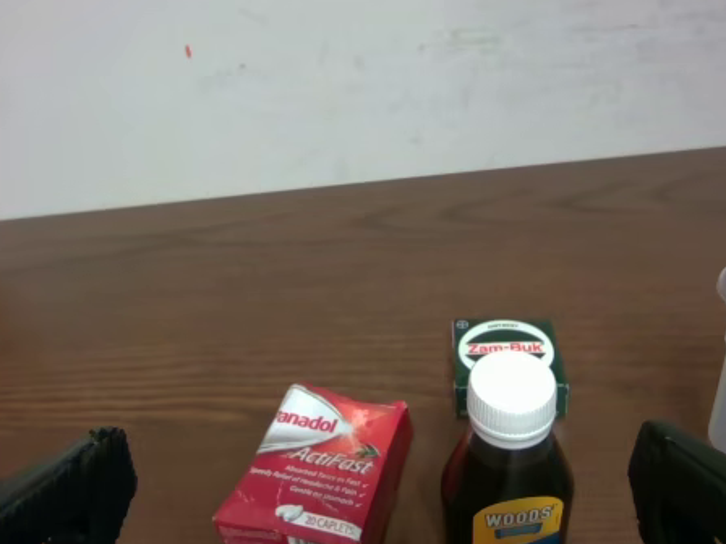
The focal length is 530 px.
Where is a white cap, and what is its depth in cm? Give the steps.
Pixel: (511, 400)
Edge pixels: (512, 352), (512, 447)
Apparent span = 447 - 352 = 95 px
True span: about 3.3 cm
Depth = focal length * true span / apparent span = 530 * 3.3 / 95 = 18.4 cm
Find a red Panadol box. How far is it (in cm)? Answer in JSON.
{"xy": [308, 505], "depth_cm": 23.4}
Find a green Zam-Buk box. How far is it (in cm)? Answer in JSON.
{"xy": [482, 335], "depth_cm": 32.9}
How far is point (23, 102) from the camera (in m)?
0.57
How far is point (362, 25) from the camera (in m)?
0.53
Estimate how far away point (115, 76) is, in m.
0.56
